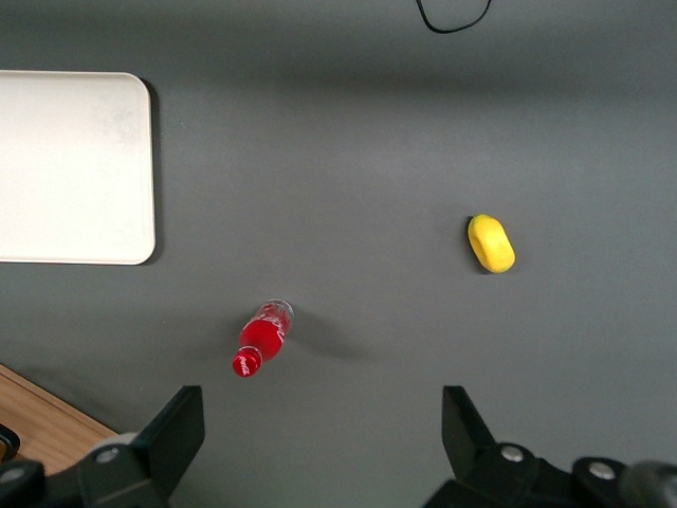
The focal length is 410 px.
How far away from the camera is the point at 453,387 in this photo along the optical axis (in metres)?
0.139

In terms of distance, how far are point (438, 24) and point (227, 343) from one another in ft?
1.806

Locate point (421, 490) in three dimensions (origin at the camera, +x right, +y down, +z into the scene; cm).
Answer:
(12.6, 38.1, 65.1)

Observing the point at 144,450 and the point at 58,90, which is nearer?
the point at 144,450

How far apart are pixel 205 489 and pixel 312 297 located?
1.195 ft

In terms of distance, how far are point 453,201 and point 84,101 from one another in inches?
21.50

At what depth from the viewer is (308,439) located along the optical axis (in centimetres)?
64.0

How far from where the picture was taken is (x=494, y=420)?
0.635 meters

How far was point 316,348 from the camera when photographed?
2.035 ft

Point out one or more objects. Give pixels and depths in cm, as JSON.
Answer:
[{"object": "cabinet", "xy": [43, 429], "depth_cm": 57.3}]

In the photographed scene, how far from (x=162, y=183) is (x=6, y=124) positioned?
0.235 meters

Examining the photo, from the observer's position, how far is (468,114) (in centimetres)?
57.4

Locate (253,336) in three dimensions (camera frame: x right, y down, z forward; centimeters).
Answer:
(-10.5, 9.5, 47.5)

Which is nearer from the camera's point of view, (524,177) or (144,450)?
(144,450)

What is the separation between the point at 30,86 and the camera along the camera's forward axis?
0.570 meters

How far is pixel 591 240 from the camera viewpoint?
23.49 inches

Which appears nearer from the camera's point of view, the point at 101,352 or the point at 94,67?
the point at 94,67

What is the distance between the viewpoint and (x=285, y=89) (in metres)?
0.570
